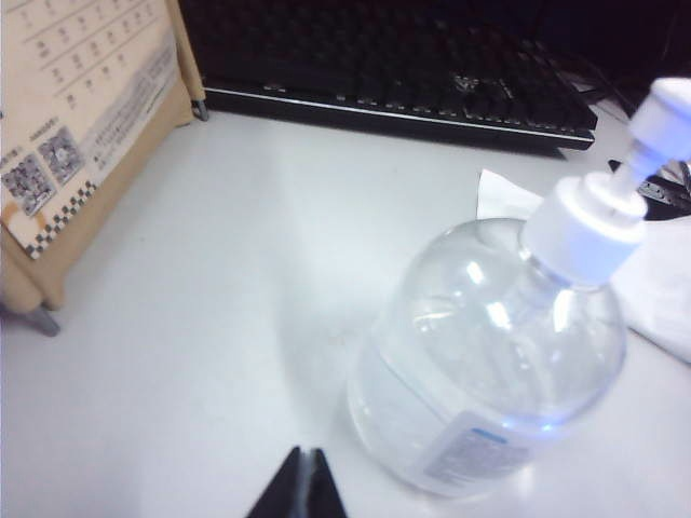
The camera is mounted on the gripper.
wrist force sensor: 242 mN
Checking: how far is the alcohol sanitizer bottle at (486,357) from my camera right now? 147 mm
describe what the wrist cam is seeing A clear pump bottle with a white top sits on a pale desk, with a black keyboard behind it and a desk calendar on the left.
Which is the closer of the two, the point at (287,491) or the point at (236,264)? The point at (287,491)
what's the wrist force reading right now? The wrist force sensor reads 242 mN.
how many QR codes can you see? Two QR codes
